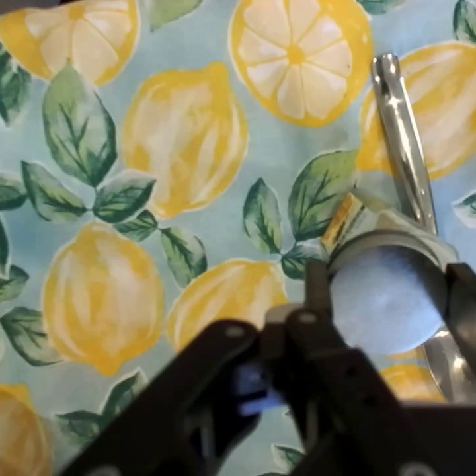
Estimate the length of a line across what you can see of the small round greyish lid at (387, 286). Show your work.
Real size ≈ 4.4 cm
Edges: (386, 232), (389, 354)
Size in pixels = √((389 - 386)² + (354 - 232)²) = 122 px
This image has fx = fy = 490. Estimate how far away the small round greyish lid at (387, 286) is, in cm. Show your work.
Depth = focal length × real size / size in pixels = 490 × 4.4 / 122 = 17.7 cm
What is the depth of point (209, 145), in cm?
26.6
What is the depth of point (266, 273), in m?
0.282
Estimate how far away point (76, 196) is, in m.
0.267
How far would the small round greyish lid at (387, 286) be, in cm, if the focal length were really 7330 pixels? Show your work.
Depth = focal length × real size / size in pixels = 7330 × 4.4 / 122 = 264.4 cm
